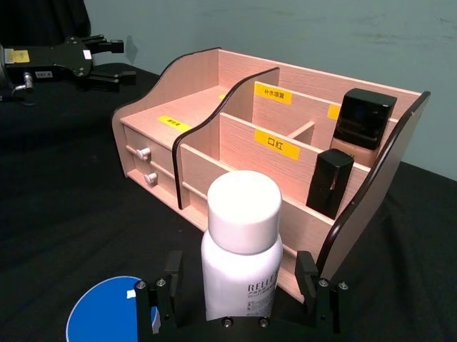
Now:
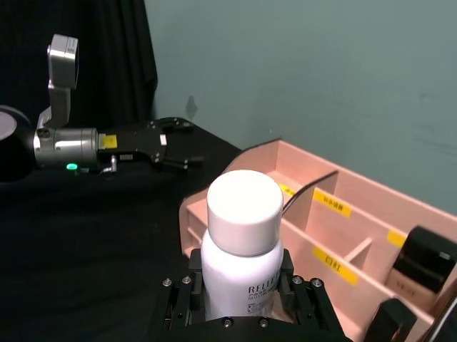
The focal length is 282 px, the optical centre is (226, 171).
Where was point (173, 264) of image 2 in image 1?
[115, 187]
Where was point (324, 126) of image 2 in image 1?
[266, 39]
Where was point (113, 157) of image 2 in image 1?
[26, 73]
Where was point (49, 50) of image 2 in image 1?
out of view
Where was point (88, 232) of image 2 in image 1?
[16, 170]
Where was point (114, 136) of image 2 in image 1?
[25, 51]
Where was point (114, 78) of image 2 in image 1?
[36, 21]
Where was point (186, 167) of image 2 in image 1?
[116, 80]
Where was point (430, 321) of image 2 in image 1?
[368, 170]
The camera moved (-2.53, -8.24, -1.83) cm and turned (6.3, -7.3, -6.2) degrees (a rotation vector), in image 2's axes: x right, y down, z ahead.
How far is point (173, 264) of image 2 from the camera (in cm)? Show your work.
Match in image 1: (115, 187)
Lens distortion: small
Corrected for the turn = (115, 187) rotated by (-6.3, 7.3, 6.2) degrees = (151, 207)
Shift in y = 207 - 264 = -57 px
Pixels from centre = 207 - 171 = 36 px
Depth = (focal length * move down - pixels from centre * move ahead) / shift = (282 * (-8.24) - 36 * (-1.83)) / (-57) = (-2323.68 - (-65.88)) / (-57) = -2257.8 / (-57) = 39.6 cm
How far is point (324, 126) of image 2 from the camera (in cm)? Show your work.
Match in image 1: (266, 39)
Lens distortion: small
Corrected for the turn = (266, 39) rotated by (-6.3, 7.3, 6.2) degrees = (313, 79)
Shift in y = 79 - 126 = -47 px
Pixels from centre = 79 - 171 = -92 px
Depth = (focal length * move down - pixels from centre * move ahead) / shift = (282 * (-8.24) - (-92) * (-1.83)) / (-47) = (-2323.68 - 168.36) / (-47) = -2492.04 / (-47) = 53.0 cm
